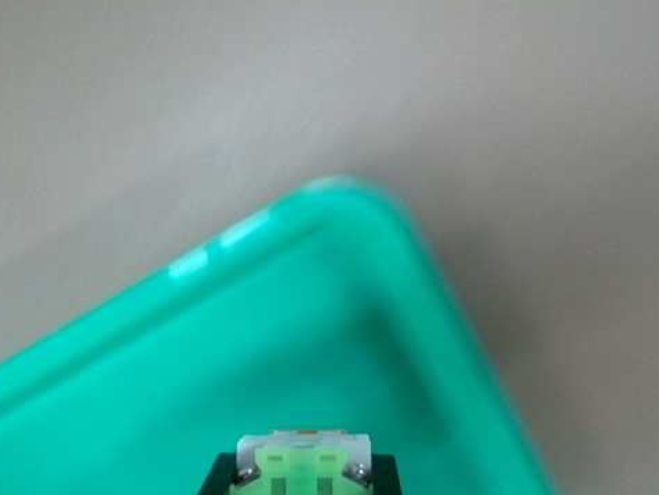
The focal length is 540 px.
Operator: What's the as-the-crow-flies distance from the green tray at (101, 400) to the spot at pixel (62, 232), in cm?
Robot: 8.8 cm
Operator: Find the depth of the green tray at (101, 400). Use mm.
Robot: 274 mm
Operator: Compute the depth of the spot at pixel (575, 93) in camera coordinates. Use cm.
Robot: 25.5 cm
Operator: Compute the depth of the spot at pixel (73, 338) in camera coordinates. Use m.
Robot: 0.249 m
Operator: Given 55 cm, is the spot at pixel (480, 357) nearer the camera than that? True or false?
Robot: true
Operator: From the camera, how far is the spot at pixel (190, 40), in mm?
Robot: 250 mm
